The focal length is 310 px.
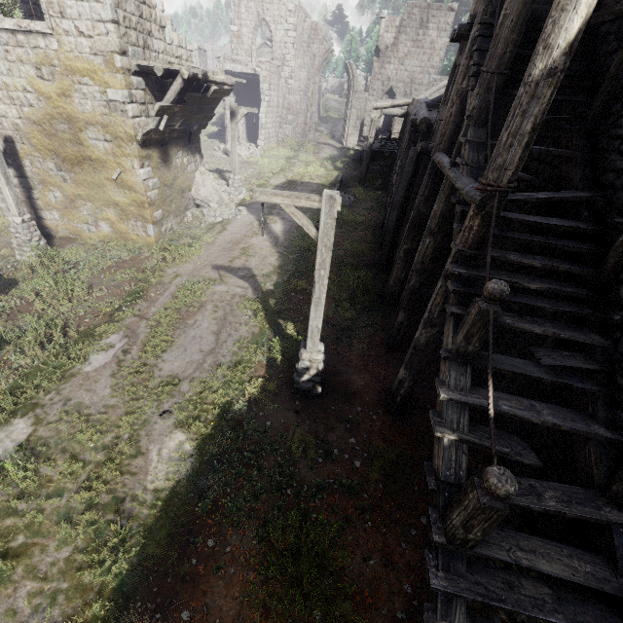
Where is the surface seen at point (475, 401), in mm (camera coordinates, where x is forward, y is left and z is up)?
(4262, -2244, -1232)

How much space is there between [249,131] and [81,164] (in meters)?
24.4

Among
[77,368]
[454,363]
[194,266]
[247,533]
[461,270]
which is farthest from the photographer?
[194,266]

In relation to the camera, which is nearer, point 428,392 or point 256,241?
point 428,392

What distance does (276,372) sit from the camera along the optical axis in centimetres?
822

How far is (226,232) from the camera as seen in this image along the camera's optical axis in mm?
14758

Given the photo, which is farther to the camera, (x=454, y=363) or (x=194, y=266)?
(x=194, y=266)

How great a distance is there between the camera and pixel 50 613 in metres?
4.24

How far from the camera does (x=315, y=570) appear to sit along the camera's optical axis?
183 inches

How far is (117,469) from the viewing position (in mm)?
5848

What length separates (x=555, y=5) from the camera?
3586mm

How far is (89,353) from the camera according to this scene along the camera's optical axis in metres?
8.16

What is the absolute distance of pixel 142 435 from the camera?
21.1 ft

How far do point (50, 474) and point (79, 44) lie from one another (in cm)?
1246

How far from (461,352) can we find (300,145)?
3177cm

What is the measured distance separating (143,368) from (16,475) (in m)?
2.91

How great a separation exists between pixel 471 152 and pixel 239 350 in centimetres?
711

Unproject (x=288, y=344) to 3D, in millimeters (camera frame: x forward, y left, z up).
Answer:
(8984, 660, -941)

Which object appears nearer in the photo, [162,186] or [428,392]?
[428,392]

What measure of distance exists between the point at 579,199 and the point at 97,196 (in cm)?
1523

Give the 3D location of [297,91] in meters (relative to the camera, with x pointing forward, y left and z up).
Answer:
(30.03, 1.36, 21.16)

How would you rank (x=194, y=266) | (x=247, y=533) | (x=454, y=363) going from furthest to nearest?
(x=194, y=266)
(x=247, y=533)
(x=454, y=363)

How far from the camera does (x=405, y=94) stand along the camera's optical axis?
94.8ft
